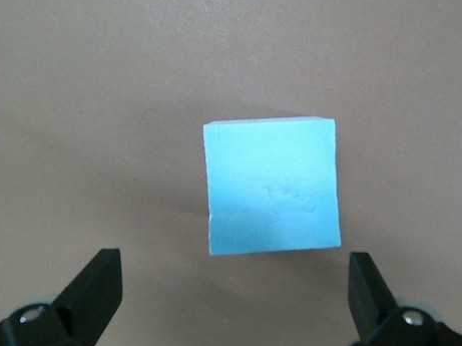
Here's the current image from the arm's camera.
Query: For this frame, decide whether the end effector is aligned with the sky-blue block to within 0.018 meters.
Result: no
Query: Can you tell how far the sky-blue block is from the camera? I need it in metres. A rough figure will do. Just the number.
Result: 0.18
